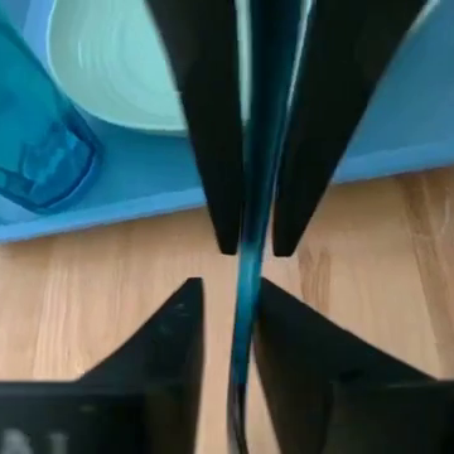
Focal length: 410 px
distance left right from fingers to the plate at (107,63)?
It's 6.3 centimetres to the left.

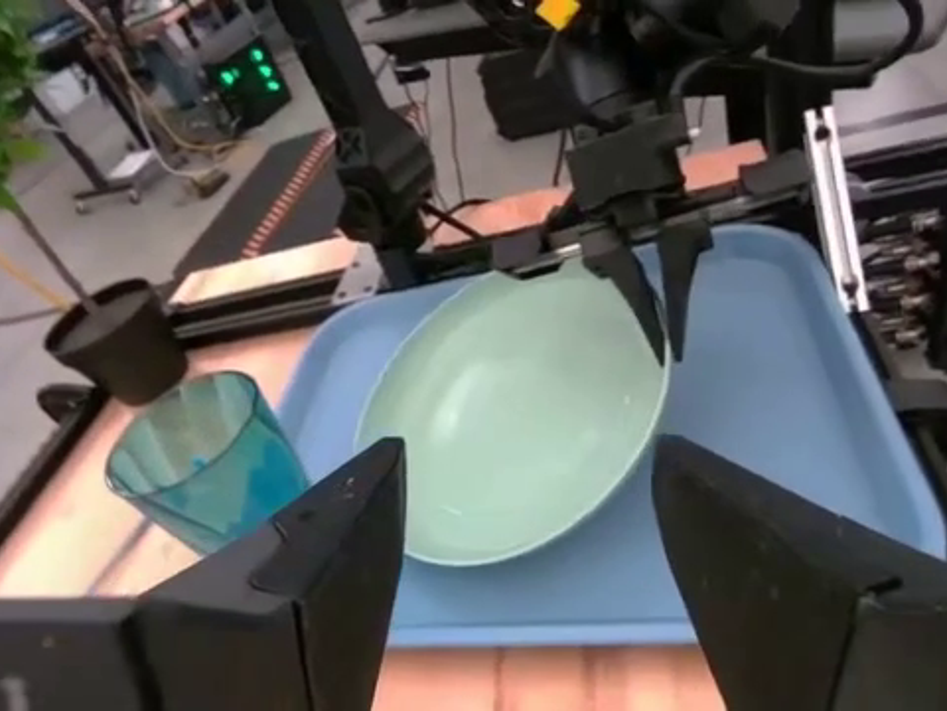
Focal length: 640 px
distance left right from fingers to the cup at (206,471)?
It's 14.4 centimetres to the left.

